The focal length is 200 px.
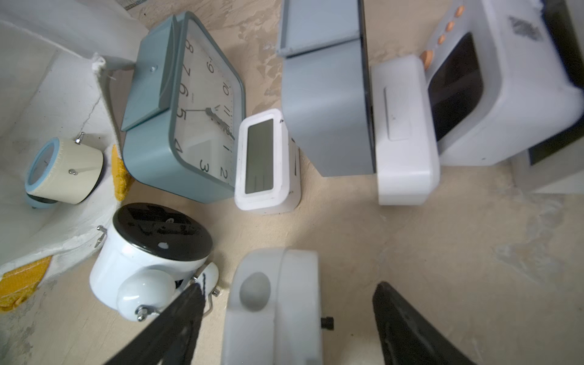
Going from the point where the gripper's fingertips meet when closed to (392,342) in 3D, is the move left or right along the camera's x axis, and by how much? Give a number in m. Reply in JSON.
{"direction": "right", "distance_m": 0.041}

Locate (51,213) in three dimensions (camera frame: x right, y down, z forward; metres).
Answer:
(-0.371, 0.049, 0.320)

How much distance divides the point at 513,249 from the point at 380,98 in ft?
0.391

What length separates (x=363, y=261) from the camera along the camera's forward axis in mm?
155

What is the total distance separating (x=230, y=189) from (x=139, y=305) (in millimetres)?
99

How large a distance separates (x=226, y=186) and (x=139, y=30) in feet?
0.545

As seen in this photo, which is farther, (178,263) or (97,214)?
(97,214)

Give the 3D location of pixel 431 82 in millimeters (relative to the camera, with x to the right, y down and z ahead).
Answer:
(104, -67, 150)

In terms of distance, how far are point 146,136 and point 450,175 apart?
217mm

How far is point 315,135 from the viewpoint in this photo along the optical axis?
0.370 ft

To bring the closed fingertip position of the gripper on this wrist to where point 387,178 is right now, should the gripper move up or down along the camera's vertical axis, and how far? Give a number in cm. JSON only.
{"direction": "up", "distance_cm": 5.2}

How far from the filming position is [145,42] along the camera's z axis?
0.566 feet

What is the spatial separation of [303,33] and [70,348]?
400mm

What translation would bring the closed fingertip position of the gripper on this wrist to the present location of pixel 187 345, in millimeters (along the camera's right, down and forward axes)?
(-42, 12, -12)

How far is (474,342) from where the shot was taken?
12.1cm

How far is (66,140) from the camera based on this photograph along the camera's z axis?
0.292 m

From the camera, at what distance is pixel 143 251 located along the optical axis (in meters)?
0.144

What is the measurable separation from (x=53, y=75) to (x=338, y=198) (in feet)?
1.438

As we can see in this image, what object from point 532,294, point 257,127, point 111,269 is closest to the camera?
point 532,294

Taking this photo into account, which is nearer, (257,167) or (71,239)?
(257,167)

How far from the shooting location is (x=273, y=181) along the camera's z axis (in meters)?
0.172

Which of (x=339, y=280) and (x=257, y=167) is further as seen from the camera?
(x=257, y=167)

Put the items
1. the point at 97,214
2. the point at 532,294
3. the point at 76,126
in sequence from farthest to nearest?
the point at 76,126
the point at 97,214
the point at 532,294

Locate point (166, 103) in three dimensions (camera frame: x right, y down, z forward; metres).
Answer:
(-0.083, -0.048, 0.139)

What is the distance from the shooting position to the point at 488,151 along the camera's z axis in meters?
0.115

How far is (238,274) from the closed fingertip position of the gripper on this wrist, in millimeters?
27

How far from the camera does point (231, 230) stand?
20.9cm
